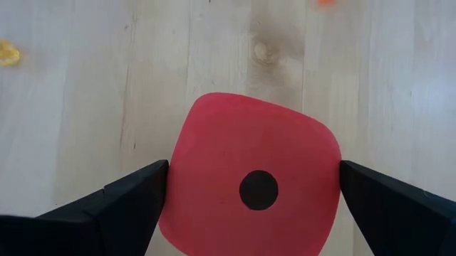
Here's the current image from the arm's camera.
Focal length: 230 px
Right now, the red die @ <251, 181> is 1.0 cm from the gripper tips.
